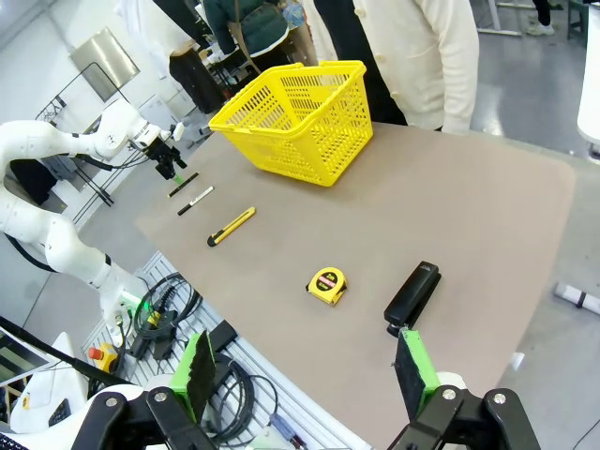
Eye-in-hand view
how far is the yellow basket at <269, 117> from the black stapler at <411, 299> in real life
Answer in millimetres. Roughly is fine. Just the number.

664

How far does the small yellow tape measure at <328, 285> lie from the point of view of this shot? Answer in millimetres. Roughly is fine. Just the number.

566

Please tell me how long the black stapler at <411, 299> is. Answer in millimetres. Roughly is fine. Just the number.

120

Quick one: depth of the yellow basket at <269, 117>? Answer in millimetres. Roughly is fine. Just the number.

915

